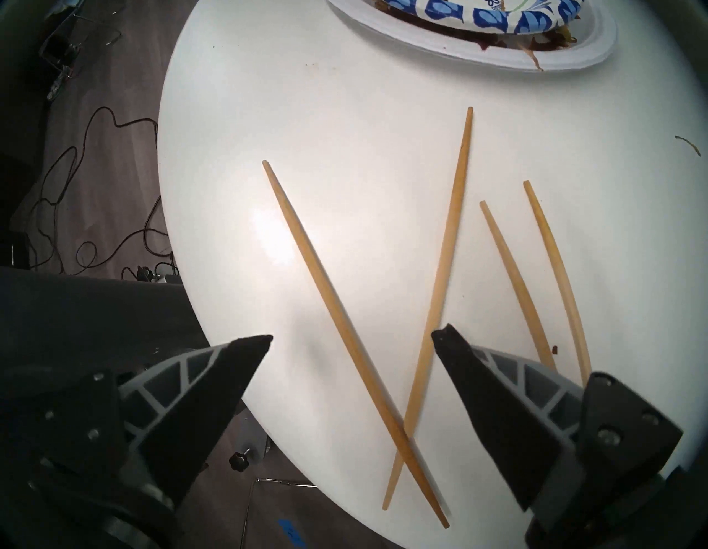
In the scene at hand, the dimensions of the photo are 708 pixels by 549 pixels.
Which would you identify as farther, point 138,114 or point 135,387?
point 138,114

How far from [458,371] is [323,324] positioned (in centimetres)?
8.0

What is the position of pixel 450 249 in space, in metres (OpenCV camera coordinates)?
(0.056, -0.011, 0.147)

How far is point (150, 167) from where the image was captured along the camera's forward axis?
105.8 centimetres

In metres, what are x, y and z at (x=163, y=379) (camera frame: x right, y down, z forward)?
(-0.055, 0.032, 0.071)

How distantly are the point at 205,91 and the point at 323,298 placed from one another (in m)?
0.177

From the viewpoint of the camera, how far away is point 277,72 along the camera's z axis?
17.3cm

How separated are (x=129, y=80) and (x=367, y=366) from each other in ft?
6.256

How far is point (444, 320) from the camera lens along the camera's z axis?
0.144 meters

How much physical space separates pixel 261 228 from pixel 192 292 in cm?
6.0

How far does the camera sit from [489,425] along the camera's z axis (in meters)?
0.073

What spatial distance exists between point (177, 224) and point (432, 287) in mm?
165

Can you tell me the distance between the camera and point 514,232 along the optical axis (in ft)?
0.473

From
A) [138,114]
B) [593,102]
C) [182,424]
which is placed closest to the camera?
[182,424]

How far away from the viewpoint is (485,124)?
0.152m

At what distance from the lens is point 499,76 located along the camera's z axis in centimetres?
15.5

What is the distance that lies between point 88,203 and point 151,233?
499 mm

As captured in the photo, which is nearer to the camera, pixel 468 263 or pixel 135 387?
pixel 135 387

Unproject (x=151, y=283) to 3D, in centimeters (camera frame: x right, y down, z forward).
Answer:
(-25.6, 2.0, 32.1)

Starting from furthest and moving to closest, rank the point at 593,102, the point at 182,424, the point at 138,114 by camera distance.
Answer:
the point at 138,114, the point at 593,102, the point at 182,424

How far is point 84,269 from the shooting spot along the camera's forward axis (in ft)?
3.458

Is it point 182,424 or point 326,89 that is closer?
point 182,424

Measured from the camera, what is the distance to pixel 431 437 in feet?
0.451
